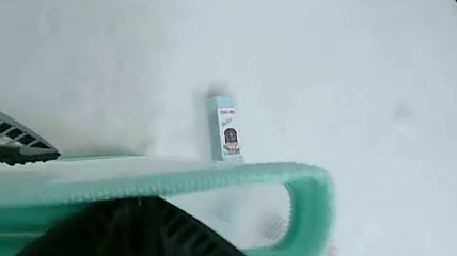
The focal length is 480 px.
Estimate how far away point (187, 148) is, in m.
0.313
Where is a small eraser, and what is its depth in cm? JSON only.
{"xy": [225, 140], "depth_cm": 31.9}
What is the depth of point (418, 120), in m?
0.353
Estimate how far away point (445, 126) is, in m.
0.358
